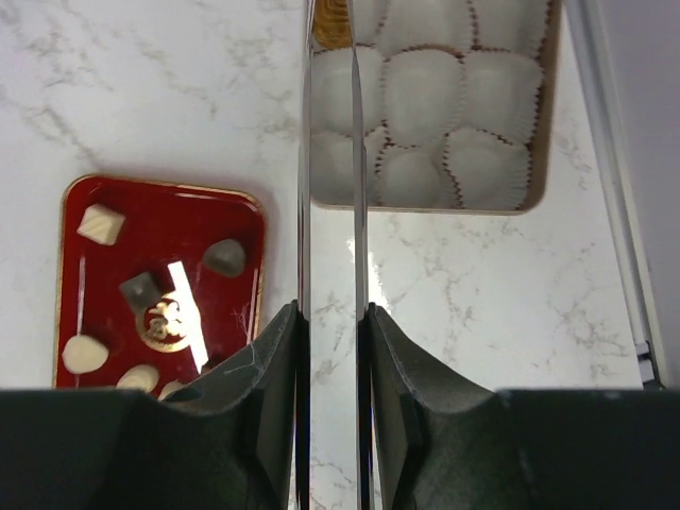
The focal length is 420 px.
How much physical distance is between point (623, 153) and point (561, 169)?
0.102 m

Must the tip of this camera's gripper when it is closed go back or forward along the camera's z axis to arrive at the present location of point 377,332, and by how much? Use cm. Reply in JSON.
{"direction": "back", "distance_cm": 3.4}

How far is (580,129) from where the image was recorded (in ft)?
1.183

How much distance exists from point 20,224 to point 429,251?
353 mm

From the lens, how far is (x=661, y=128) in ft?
1.181

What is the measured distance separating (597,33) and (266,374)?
0.433 m

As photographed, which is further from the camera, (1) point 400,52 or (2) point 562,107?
(2) point 562,107

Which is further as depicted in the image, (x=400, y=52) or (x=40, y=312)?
(x=40, y=312)

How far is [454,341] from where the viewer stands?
37.9 cm

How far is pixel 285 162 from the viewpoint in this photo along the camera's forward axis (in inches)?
13.93

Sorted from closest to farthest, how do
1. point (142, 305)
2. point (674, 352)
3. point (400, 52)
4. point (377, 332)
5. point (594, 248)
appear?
1. point (377, 332)
2. point (400, 52)
3. point (142, 305)
4. point (594, 248)
5. point (674, 352)

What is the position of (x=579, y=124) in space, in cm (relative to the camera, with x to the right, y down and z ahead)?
(21.1, -11.5, 36.0)

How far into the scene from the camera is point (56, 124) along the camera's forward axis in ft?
1.121

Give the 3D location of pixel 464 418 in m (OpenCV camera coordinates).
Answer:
(0.013, 0.017, 0.042)

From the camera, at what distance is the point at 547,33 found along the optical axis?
31.6 centimetres

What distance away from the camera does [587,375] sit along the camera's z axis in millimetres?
389

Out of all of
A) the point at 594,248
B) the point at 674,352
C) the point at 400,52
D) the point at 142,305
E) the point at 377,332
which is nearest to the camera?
the point at 377,332

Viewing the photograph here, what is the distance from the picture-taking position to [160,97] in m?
0.343

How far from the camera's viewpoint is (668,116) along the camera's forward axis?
1.146ft

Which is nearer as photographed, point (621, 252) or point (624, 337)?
point (624, 337)

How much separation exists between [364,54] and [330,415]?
1.023ft

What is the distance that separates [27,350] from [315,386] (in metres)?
0.257

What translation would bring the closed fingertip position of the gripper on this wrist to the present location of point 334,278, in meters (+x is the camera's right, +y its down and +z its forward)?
(-0.002, 0.000, 0.219)

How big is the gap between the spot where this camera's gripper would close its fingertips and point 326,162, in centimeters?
21.7

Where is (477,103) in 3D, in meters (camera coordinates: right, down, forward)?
(0.112, -0.122, 0.331)

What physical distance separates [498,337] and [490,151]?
6.61 inches

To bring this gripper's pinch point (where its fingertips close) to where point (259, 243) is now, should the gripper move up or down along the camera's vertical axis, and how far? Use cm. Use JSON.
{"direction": "up", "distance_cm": 3.1}
